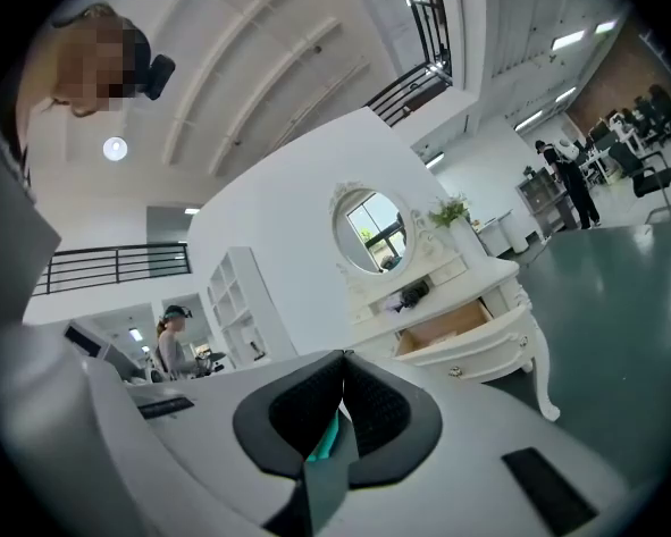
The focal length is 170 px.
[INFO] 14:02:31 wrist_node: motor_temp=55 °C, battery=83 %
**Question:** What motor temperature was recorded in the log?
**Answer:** 55 °C

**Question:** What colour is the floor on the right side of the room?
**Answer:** Dark green

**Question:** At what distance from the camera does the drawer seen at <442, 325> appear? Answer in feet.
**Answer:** 1.8ft

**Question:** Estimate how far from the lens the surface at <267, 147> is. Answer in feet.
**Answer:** 14.7ft

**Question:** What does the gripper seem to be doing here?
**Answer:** Possibly tidying a dressing table

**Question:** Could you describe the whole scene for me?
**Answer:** A wide-angle view past a dark gripper shows a bright, high-ceilinged room with an ornate white dressing table, a round mirror and some greenery. A few people are around, including one close to the camera at the upper left and one standing in dark trousers near desks and office chairs. Black railings line an upper level, and a white shelf unit stands by the curved wall.

